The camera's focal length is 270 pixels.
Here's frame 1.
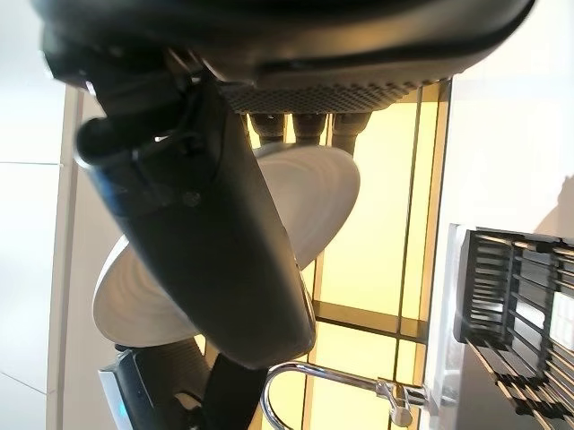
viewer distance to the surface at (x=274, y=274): 7.5 cm.
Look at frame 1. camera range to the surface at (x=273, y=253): 7.5 cm.
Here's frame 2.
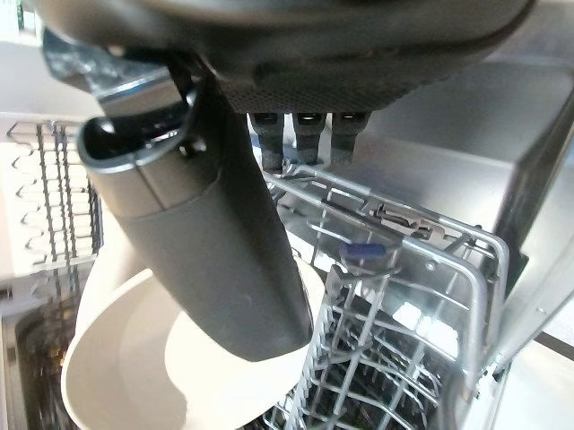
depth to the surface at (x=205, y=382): 25.7 cm.
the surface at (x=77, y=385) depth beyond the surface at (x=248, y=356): 8.1 cm.
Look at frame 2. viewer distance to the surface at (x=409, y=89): 6.4 cm.
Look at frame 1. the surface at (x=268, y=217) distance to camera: 7.6 cm.
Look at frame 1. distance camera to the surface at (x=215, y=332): 7.8 cm.
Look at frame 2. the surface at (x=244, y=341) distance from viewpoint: 8.3 cm.
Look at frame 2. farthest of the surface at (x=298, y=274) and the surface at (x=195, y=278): The surface at (x=298, y=274).
